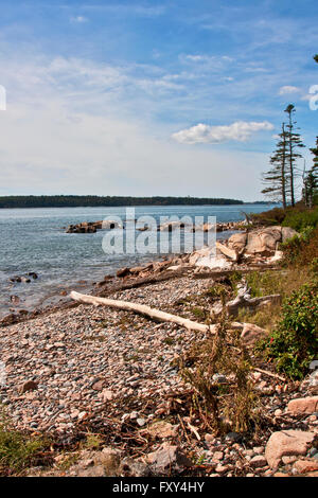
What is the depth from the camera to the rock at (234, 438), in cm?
458.6
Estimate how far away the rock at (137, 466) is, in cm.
394.5
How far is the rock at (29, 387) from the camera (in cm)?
663.7
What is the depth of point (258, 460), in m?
4.020
